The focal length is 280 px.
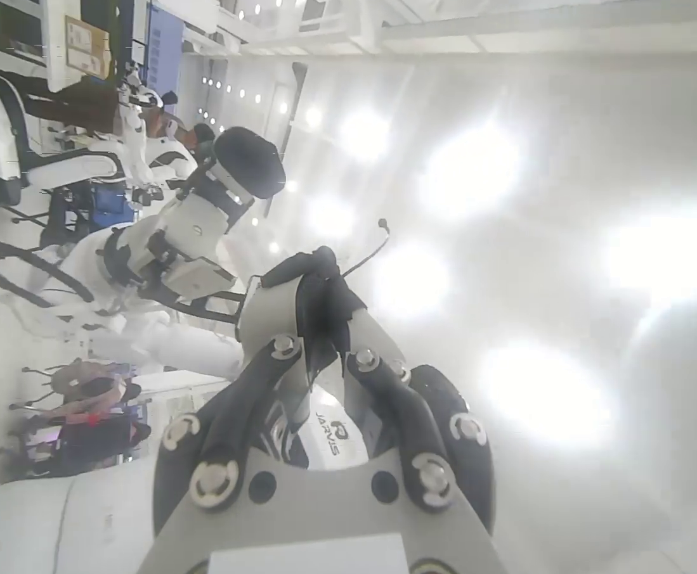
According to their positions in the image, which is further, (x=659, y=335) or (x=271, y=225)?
(x=271, y=225)

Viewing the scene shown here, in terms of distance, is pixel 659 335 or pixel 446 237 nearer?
pixel 659 335

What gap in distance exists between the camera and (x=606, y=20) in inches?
114.93

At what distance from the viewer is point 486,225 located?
3.966 metres

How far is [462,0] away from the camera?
4.116 meters

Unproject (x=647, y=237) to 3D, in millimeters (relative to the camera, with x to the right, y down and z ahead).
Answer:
(3037, -509, 3101)

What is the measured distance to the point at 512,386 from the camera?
4044 millimetres

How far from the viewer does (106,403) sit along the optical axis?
310.3 centimetres

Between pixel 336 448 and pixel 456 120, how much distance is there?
4817mm

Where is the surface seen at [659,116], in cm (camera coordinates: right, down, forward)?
(303.0, -167.6, 297.3)

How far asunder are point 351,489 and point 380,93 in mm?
5940

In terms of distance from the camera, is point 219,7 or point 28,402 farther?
point 219,7

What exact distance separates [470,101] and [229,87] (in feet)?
19.753

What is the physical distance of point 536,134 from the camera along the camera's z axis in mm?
3607

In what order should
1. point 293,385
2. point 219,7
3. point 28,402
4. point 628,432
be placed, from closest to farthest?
point 293,385 → point 28,402 → point 628,432 → point 219,7

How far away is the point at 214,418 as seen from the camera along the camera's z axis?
72 mm

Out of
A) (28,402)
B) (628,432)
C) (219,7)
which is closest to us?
(28,402)

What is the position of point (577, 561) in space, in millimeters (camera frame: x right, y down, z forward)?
(2796, 3386, 3690)

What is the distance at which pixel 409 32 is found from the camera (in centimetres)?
442.8

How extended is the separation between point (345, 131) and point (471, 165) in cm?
250.6

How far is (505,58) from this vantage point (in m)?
3.810

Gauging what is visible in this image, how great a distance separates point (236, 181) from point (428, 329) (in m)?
4.632

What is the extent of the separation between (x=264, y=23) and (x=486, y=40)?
511.1 centimetres
